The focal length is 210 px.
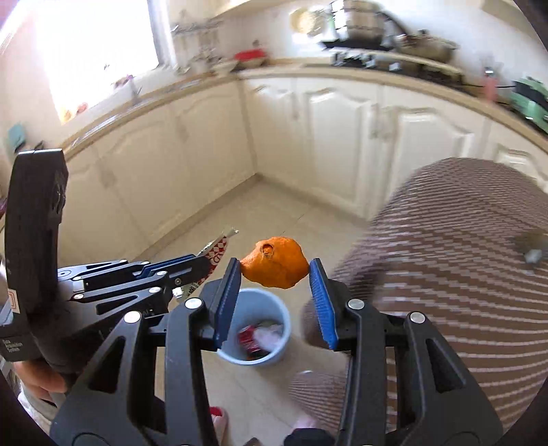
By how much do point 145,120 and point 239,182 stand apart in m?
0.757

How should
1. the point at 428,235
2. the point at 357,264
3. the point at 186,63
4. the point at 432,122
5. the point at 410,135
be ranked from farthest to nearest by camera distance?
the point at 186,63 → the point at 410,135 → the point at 432,122 → the point at 357,264 → the point at 428,235

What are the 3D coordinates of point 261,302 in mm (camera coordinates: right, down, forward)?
(-49, 306, 666)

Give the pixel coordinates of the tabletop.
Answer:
[462, 274]

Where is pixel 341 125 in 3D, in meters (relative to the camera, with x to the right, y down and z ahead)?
(0.279, -0.366, 0.823)

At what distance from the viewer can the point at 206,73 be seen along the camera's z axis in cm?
138.4

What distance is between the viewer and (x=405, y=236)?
6.60 inches

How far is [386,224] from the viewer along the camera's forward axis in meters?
0.203

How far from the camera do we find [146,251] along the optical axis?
3.471ft

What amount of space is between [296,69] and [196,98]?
528 millimetres

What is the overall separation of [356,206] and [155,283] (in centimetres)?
102.9

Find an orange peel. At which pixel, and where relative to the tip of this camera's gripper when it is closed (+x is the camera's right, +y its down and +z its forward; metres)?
(276, 262), offset (-0.001, -0.007, -0.011)

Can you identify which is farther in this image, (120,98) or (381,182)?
(120,98)

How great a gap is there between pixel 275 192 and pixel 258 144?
0.344 m

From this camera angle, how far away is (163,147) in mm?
924

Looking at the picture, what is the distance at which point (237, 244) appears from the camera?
1.131m

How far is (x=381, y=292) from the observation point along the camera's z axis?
15.1 cm

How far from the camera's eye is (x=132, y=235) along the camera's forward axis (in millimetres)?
955

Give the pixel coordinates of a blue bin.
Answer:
[277, 355]

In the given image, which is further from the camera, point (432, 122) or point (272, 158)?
point (272, 158)
